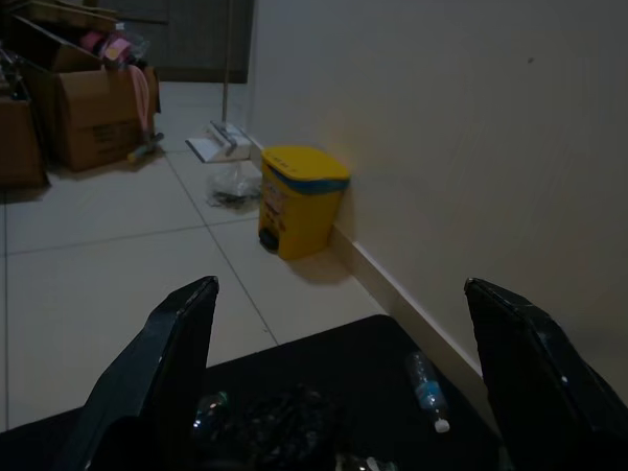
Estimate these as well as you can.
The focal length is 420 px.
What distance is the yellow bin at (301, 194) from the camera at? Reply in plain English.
The estimated depth of the yellow bin at (301, 194) from the camera is 999 mm.
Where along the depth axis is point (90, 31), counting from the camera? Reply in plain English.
The distance between the camera and point (90, 31) comes out to 1253 mm.
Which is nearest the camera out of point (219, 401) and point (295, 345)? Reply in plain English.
Looking at point (219, 401) and point (295, 345), the camera sits closer to point (219, 401).
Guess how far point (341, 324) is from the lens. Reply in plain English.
Point (341, 324) appears at a camera distance of 954 mm.
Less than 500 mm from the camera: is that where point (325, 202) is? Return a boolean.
False
